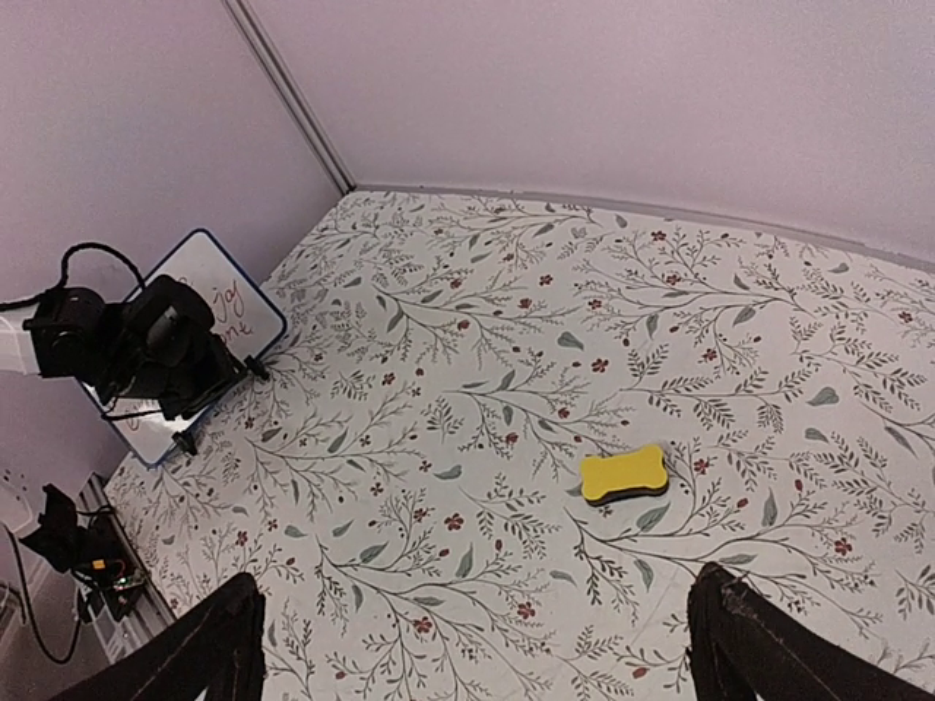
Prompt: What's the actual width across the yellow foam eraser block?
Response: ~0.033 meters.

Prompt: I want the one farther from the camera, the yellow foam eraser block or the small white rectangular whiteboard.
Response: The small white rectangular whiteboard.

